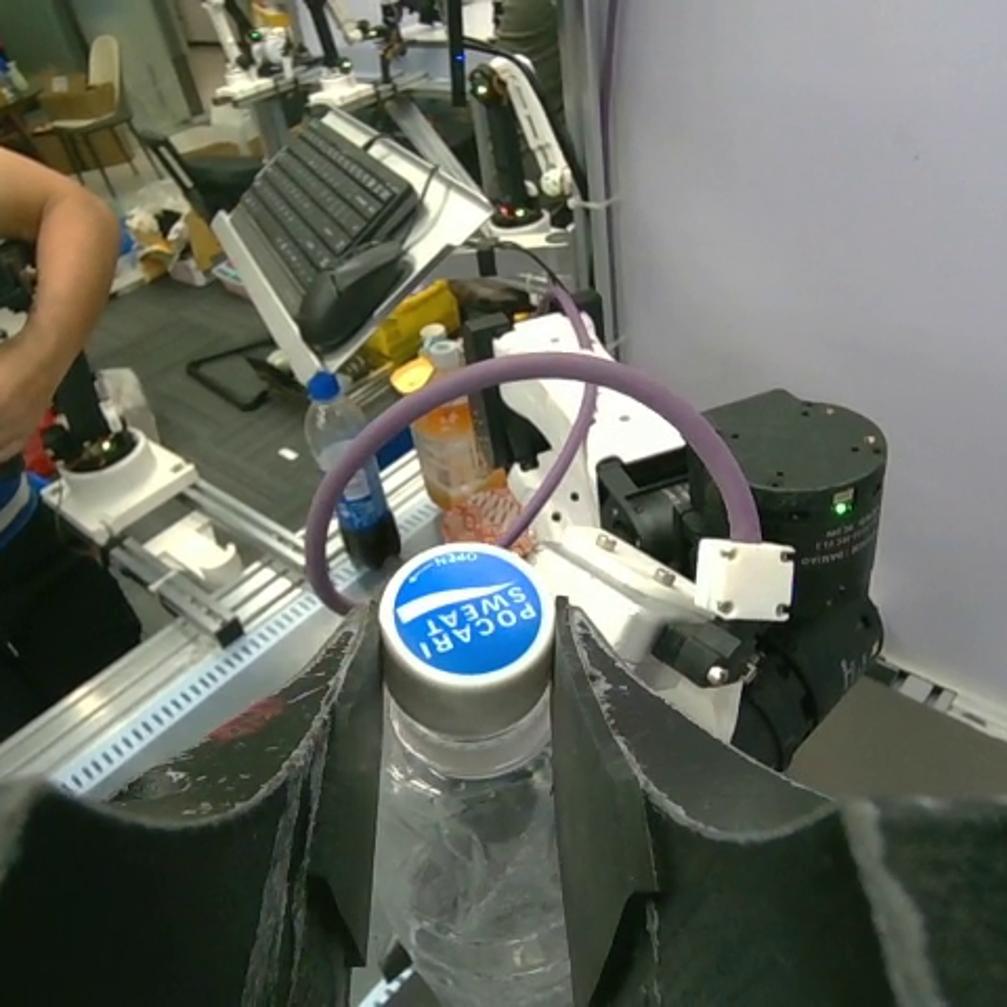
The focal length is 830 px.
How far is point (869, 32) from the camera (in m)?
0.516
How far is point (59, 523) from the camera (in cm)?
107.3
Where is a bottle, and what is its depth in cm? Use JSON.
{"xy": [479, 827], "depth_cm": 16.1}
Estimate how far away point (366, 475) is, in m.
0.844
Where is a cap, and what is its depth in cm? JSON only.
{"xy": [464, 613], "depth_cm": 13.2}
